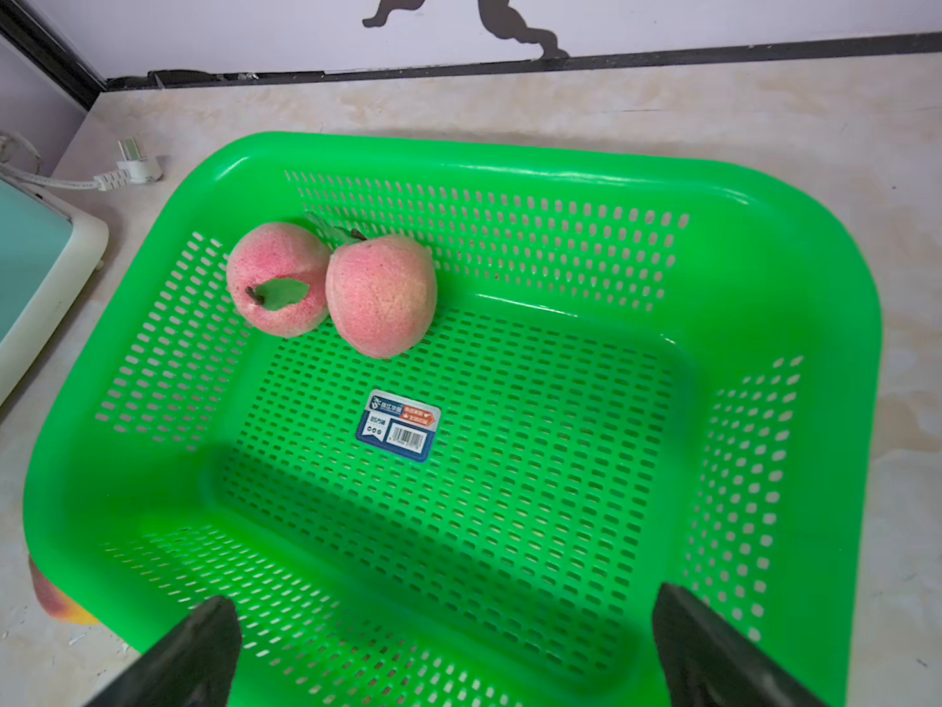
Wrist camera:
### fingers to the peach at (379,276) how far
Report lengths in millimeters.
195

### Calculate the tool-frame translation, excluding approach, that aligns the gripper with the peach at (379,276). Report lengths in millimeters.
left: 41 / up: 21

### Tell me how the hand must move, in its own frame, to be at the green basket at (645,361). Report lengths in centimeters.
right: 12.1 / down: 2.5 / forward: 17.8

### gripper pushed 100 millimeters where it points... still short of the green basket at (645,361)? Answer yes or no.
yes

